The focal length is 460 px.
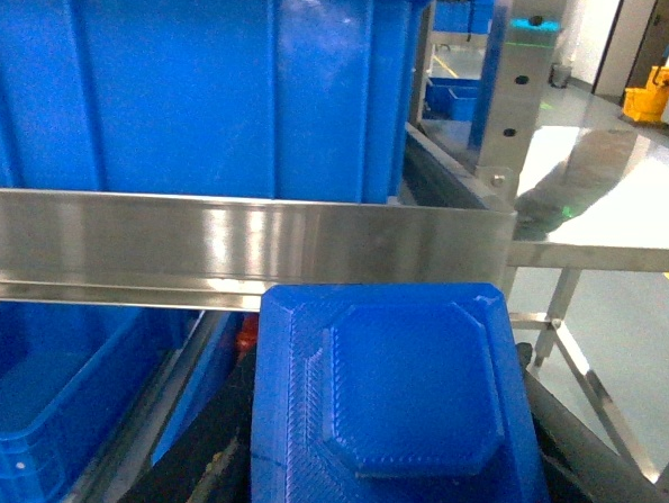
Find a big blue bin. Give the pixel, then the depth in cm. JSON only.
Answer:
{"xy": [199, 83], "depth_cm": 32.3}

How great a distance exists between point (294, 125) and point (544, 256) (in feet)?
1.420

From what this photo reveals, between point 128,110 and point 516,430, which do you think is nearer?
point 516,430

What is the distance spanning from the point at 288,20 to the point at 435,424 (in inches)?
12.02

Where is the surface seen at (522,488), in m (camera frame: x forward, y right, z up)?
(0.066, 0.028, -0.035)

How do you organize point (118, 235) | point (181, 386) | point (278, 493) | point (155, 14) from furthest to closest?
point (181, 386) > point (118, 235) > point (155, 14) > point (278, 493)

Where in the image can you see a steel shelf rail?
(244,248)

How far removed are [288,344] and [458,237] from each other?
1.004ft

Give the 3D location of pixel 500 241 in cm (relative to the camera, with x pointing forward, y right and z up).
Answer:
(35.8, 13.2, 0.8)

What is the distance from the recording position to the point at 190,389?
713mm

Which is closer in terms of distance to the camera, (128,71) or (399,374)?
(399,374)

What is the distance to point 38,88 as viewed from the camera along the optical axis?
32.8cm

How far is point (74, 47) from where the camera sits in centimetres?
31.1

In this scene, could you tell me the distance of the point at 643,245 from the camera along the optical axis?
0.616 metres

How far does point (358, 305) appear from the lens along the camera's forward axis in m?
0.070

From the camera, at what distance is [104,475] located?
755 mm

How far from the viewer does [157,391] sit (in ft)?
3.084

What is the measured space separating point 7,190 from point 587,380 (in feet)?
4.333

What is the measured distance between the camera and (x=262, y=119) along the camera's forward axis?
13.08 inches
